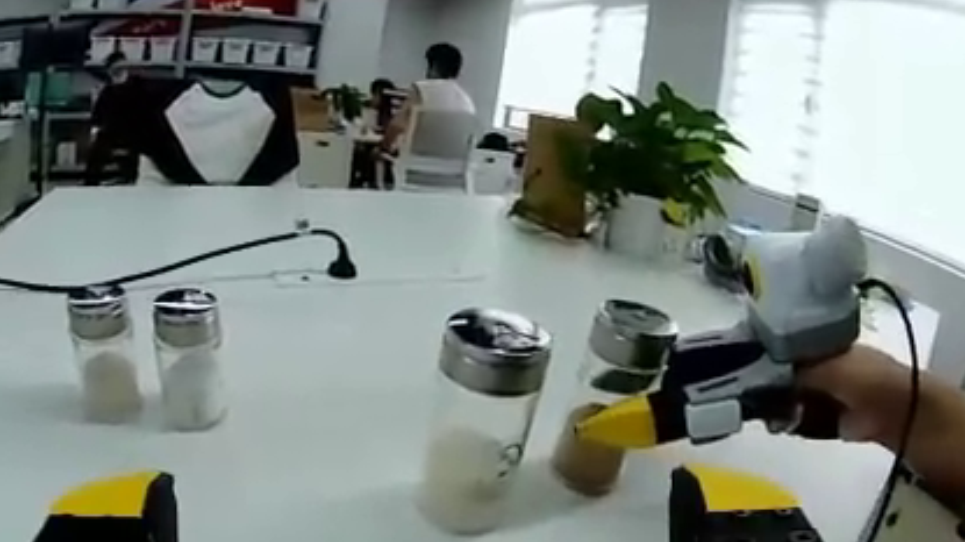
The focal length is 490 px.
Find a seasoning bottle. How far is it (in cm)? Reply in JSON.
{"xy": [496, 354], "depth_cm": 21.2}
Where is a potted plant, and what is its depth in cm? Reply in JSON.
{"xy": [656, 157], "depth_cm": 86.1}
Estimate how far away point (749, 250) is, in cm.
24.1
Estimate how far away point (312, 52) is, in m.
4.654
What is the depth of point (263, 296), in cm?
51.6
